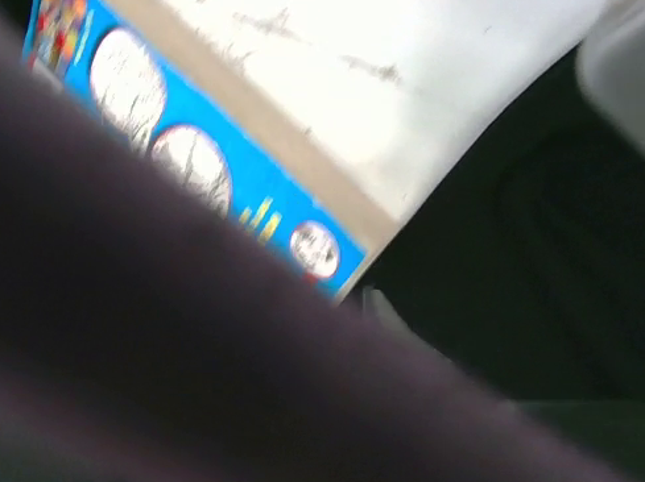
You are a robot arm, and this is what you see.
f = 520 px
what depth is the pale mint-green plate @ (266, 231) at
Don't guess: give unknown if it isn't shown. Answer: unknown
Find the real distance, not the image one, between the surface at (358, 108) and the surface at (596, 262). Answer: About 104 millimeters.
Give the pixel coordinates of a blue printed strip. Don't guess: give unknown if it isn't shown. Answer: (170, 146)
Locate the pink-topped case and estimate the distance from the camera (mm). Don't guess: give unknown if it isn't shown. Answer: unknown
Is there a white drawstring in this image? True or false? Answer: False.
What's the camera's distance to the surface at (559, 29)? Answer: About 162 millimeters.
